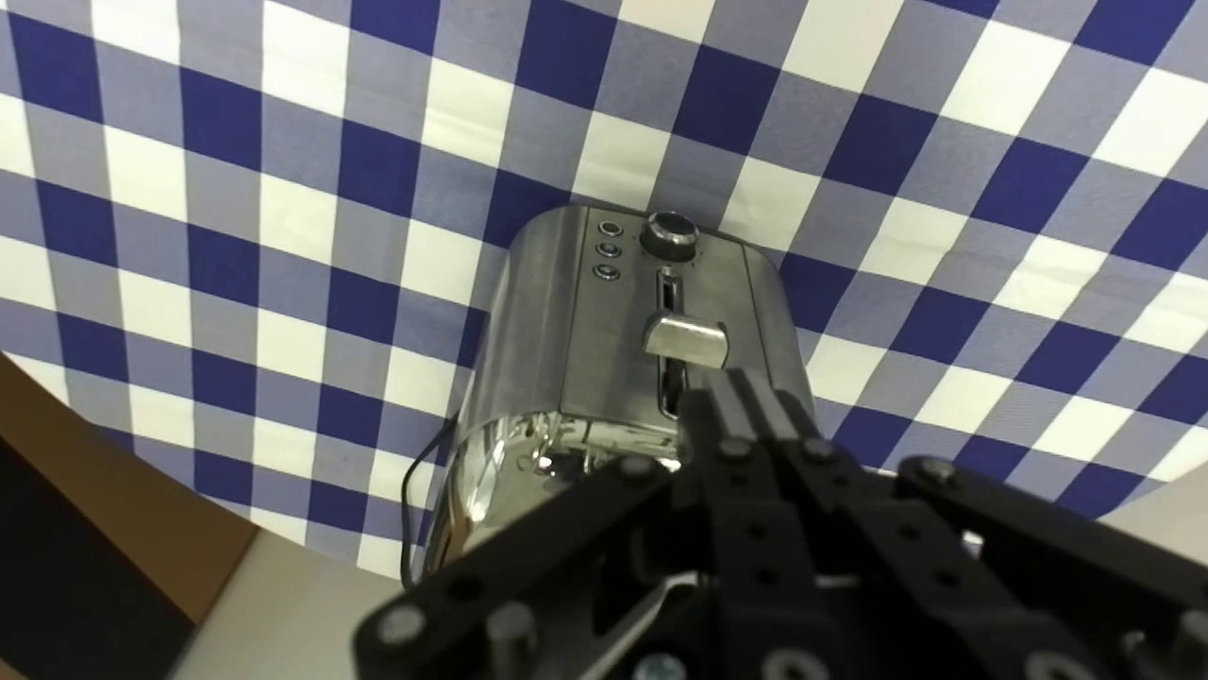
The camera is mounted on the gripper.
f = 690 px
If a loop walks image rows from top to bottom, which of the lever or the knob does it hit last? the lever
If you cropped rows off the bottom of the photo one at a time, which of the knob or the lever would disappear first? the lever
